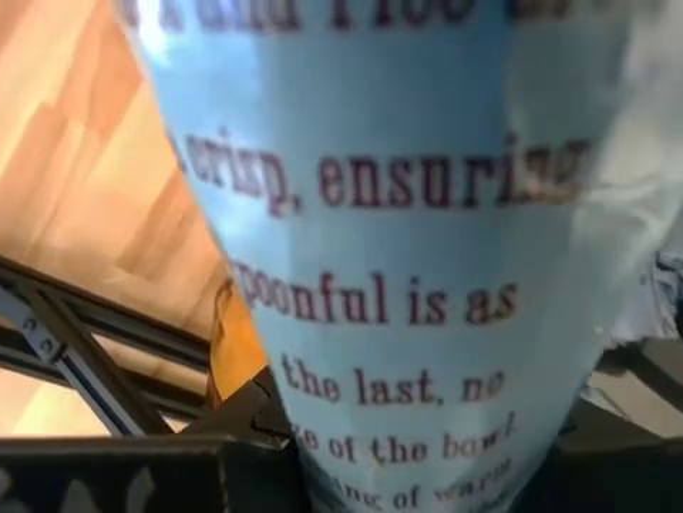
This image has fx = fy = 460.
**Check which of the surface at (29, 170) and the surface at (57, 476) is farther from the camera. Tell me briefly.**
I think the surface at (29, 170).

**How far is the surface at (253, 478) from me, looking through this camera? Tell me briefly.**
The depth is 4.1 centimeters.

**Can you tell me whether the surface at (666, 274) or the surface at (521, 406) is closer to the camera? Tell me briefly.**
Should be the surface at (521, 406).

